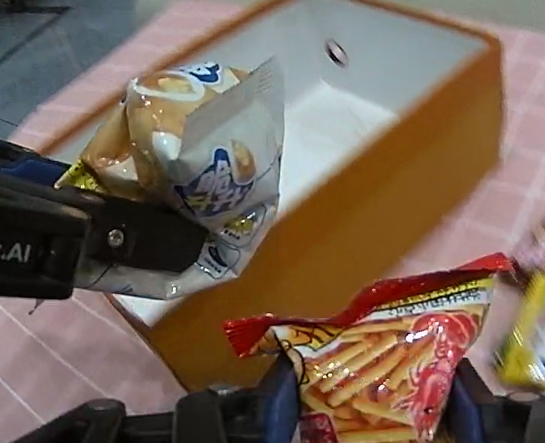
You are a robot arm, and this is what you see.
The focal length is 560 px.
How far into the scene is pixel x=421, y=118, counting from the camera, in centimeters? 32.5 centimeters
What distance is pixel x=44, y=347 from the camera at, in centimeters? 41.9 centimeters
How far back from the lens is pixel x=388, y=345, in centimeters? 12.8 centimeters
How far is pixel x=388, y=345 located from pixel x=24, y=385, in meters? 0.362 meters
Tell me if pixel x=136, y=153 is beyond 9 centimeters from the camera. Yep
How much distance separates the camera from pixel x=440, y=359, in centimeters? 12.3 centimeters
